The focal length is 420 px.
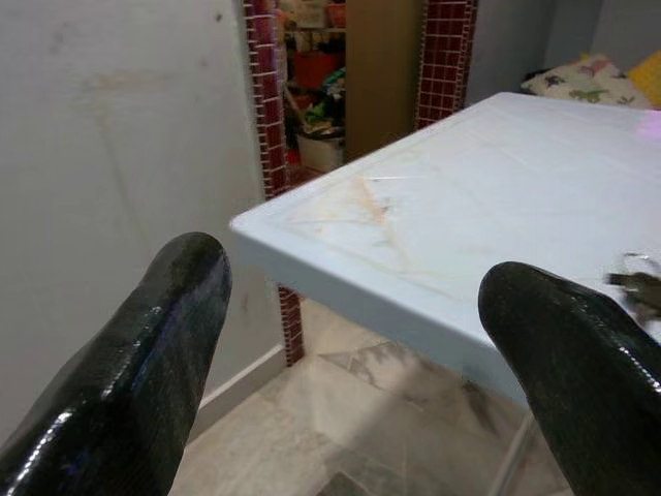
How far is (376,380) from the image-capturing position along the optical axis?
3.974 feet

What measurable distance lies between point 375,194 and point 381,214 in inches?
2.03

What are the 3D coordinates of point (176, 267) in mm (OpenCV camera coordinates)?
(-31, 4, 82)

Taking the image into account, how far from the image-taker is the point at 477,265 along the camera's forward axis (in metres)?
0.373

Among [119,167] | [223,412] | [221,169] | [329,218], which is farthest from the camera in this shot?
[223,412]

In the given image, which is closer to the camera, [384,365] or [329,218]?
[329,218]

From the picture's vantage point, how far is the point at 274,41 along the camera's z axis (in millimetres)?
867

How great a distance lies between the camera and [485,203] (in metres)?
0.481

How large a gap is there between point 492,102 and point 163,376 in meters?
1.003

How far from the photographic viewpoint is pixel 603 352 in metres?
0.066

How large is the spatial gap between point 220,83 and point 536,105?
2.199ft

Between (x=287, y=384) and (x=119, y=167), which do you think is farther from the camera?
(x=287, y=384)

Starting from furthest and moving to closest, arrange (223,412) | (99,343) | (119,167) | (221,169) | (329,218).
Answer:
(223,412) → (221,169) → (119,167) → (329,218) → (99,343)

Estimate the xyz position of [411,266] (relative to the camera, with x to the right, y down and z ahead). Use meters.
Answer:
(0.068, 0.016, 0.375)

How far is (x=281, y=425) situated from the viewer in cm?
109.9

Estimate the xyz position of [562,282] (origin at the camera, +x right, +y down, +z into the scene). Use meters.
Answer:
(0.045, 0.007, 0.082)

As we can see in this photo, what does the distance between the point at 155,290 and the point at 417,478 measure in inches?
41.23

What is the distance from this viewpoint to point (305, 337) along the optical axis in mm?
1379

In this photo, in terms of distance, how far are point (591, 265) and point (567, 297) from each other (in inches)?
13.28

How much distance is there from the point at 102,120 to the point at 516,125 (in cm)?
74.9

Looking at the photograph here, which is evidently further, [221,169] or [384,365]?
[384,365]

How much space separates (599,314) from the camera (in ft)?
0.234

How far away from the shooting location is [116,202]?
0.761 metres
